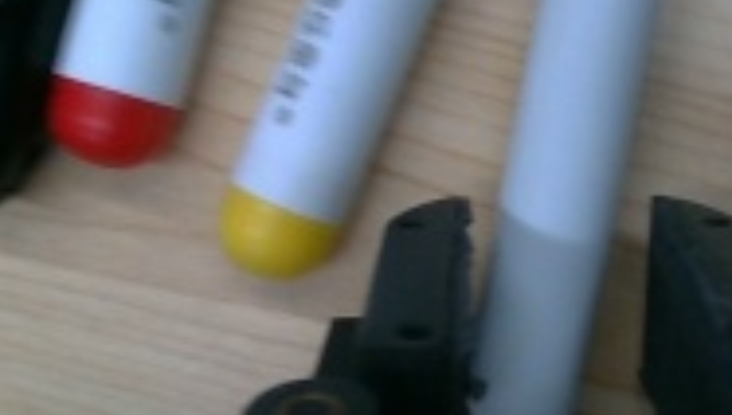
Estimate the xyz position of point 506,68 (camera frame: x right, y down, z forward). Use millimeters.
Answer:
(19, -19, 113)

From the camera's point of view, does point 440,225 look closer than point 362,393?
No

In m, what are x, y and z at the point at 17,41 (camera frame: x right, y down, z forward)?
(-0.042, -0.021, 0.111)

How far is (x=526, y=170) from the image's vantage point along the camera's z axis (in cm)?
10.2

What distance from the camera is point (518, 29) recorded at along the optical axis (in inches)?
4.45

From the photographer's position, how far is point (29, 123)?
0.378ft

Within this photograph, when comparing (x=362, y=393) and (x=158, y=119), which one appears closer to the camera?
(x=362, y=393)

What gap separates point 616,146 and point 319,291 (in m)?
0.045

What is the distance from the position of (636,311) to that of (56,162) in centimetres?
8.3

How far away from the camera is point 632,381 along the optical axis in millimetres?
110

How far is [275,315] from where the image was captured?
0.119 meters

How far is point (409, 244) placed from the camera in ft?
0.277

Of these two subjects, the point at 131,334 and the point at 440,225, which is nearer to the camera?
the point at 440,225

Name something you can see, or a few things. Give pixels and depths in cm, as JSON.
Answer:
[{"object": "purple marker", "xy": [577, 92], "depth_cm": 10.0}]

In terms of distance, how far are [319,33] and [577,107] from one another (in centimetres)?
3.2

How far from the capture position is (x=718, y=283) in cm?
7.1

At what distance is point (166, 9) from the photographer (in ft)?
0.352
